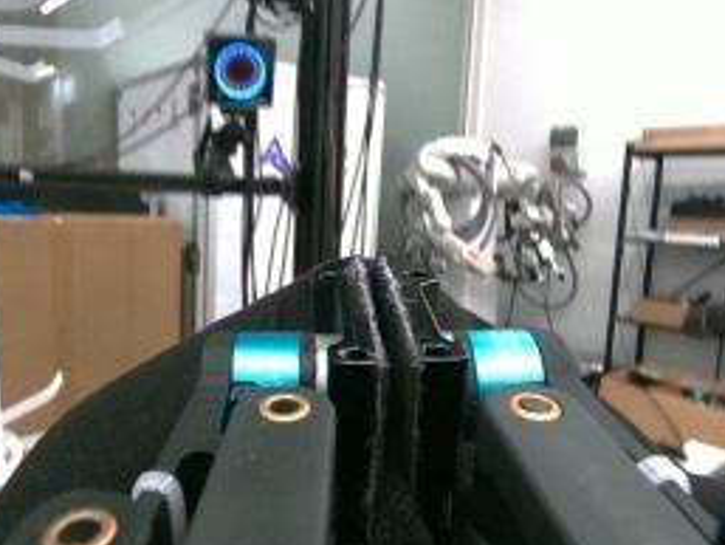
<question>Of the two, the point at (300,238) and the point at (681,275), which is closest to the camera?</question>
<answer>the point at (300,238)</answer>
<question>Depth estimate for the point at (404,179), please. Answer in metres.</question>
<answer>approximately 2.96 metres</answer>
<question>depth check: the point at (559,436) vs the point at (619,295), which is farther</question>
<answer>the point at (619,295)</answer>
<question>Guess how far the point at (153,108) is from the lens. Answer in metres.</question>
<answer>approximately 2.32 metres</answer>
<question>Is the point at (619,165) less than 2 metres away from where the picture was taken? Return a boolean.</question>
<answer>false</answer>
